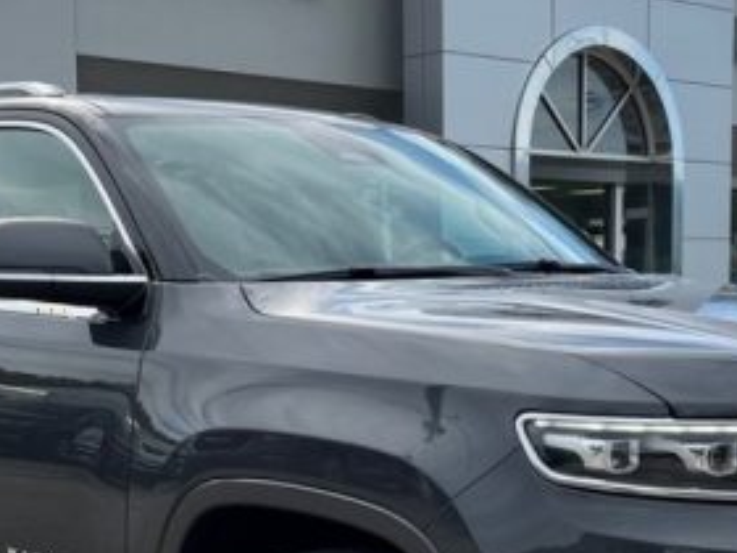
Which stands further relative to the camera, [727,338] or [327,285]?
[327,285]

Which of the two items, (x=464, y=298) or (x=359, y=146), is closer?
(x=464, y=298)

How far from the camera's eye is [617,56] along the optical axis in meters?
20.1

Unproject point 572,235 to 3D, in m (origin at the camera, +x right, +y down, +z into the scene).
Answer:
(0.69, -0.14, 4.91)

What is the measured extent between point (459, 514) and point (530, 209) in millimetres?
2196

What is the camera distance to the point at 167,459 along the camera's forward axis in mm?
3435

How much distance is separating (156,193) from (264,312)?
597mm

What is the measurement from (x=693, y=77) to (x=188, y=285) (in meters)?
18.5

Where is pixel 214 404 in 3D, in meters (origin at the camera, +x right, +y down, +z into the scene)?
(-0.36, 0.30, 3.36)

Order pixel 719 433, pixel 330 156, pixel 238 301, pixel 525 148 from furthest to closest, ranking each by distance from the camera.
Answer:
pixel 525 148 → pixel 330 156 → pixel 238 301 → pixel 719 433

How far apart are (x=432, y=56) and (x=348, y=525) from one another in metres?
15.2

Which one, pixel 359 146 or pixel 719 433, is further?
pixel 359 146

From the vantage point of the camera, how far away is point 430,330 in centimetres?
313

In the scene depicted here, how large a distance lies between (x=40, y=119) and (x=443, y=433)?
1.84 meters

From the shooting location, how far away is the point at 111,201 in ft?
12.7

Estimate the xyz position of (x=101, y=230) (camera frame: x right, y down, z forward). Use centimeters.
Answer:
(-72, -12, 387)

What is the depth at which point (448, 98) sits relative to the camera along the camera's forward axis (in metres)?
17.8

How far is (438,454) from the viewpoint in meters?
2.92

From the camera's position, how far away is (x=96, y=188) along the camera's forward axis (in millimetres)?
3939

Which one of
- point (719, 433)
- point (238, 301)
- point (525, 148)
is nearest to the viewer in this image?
point (719, 433)

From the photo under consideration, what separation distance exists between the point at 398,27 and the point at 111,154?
1511 centimetres

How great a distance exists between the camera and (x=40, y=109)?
4211 millimetres

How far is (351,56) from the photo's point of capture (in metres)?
18.2
